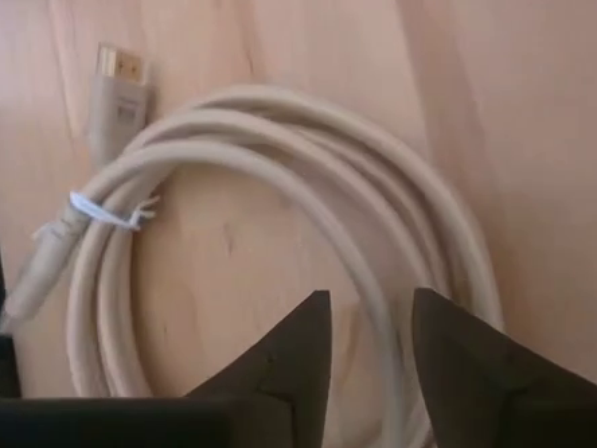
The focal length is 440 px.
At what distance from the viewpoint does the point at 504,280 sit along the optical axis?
112 millimetres

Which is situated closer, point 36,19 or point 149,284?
point 149,284

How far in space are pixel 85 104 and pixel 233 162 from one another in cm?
8.9

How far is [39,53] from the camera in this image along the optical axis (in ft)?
0.647

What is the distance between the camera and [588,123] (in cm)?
10.4

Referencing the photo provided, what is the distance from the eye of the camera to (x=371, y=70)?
0.130m

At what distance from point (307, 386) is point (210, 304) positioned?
9.7cm

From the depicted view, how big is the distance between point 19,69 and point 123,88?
0.246ft

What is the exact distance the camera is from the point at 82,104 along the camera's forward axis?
18.4cm

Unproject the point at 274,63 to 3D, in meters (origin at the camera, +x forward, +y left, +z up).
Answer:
(0.145, 0.007, 0.052)

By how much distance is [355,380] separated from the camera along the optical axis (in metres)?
0.122

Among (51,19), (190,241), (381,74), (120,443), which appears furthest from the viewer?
(51,19)

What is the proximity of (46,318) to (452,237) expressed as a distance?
0.169 metres

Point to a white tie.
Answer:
(105, 213)

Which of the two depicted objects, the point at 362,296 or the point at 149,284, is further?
the point at 149,284

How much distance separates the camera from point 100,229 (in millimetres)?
160

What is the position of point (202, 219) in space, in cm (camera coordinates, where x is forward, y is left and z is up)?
(15.4, 3.3, 0.1)

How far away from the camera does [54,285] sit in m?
0.169
